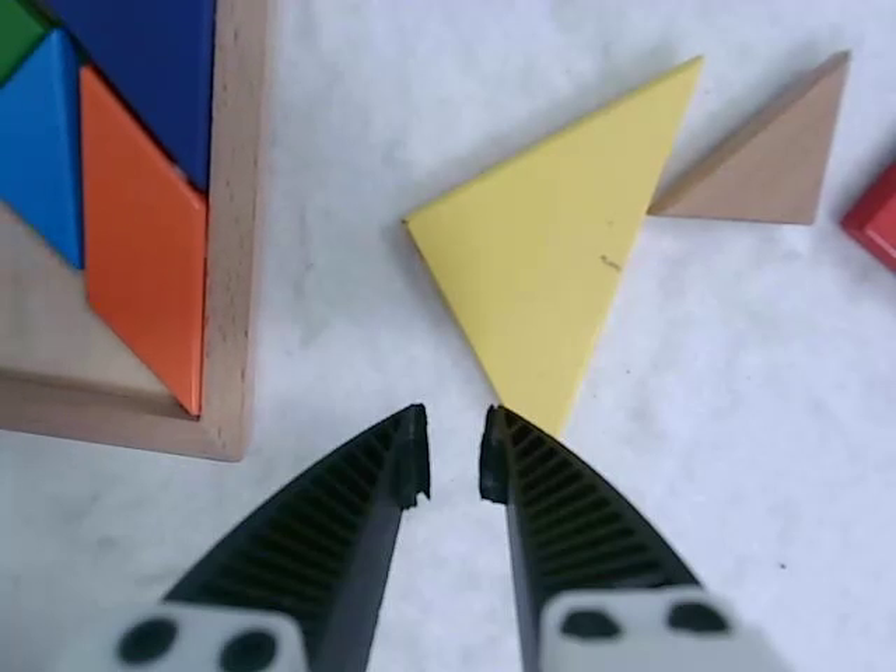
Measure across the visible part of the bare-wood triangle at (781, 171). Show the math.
True size: about 2.3 cm
Opposite edges: (741, 123), (815, 212)
Size in pixels = sqrt((815 - 741)^2 + (212 - 123)^2) = 116 px
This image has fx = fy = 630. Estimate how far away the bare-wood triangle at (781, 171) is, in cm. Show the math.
Depth = focal length * true size / size in pixels = 630 * 2.3 / 116 = 12.5 cm
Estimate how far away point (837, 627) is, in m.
0.165
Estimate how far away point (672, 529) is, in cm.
15.8
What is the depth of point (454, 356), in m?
0.147
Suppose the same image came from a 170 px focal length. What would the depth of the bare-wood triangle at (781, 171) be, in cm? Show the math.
Depth = focal length * true size / size in pixels = 170 * 2.3 / 116 = 3.4 cm
